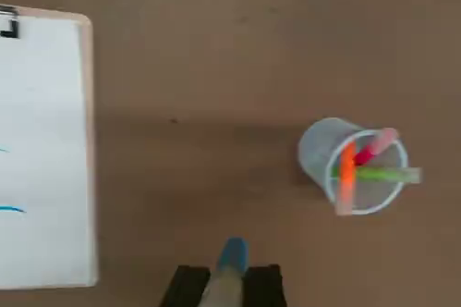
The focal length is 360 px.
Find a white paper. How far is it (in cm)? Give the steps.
Pixel: (18, 130)
Edge pixels: (25, 7), (25, 288)
Apparent size = 288 - 7 = 281 px
Actual size: about 31.0 cm
Depth = focal length * actual size / apparent size = 360 * 31.0 / 281 = 39.7 cm
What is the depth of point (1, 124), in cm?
35.9
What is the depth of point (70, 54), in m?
0.353
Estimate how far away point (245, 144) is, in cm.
42.2
